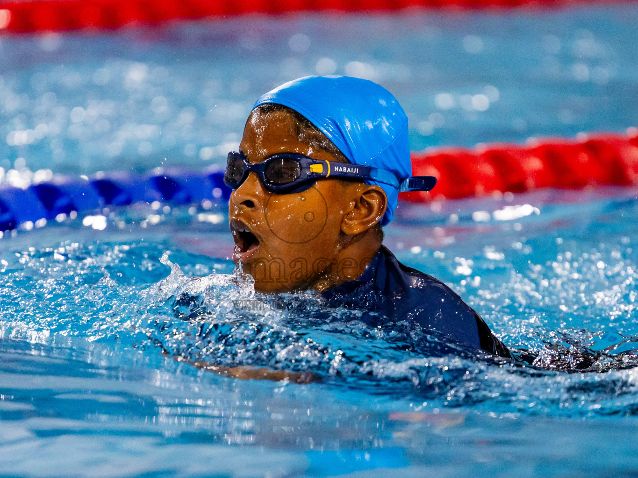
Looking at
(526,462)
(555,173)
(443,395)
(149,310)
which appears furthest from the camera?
(555,173)

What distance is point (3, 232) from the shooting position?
7510 mm

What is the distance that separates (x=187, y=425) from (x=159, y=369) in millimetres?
691

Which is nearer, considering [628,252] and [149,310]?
[149,310]

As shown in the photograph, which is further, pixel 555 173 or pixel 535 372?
pixel 555 173

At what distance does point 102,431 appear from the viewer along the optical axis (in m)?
3.38

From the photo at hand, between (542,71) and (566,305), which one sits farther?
(542,71)

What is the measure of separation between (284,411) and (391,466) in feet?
1.82

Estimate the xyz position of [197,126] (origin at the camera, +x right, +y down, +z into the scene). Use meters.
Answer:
(-0.86, -0.80, 11.45)

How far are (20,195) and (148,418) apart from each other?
15.4 feet

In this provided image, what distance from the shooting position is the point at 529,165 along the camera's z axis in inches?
374

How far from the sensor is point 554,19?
16.6 meters

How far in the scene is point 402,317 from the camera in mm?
4135

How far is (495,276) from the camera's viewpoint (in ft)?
22.3

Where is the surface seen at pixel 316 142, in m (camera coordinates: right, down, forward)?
(-0.01, -0.25, 4.27)

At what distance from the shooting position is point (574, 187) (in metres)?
9.32

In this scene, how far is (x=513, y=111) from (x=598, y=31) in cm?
429

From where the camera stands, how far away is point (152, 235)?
7.34 metres

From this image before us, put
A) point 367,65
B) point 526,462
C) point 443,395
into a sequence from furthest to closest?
point 367,65 → point 443,395 → point 526,462

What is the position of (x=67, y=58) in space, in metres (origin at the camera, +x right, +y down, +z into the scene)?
(-2.18, -1.56, 14.03)

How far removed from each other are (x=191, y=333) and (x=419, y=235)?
3.74 metres

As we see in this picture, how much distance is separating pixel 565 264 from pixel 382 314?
2978 millimetres

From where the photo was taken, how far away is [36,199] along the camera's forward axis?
26.4 feet
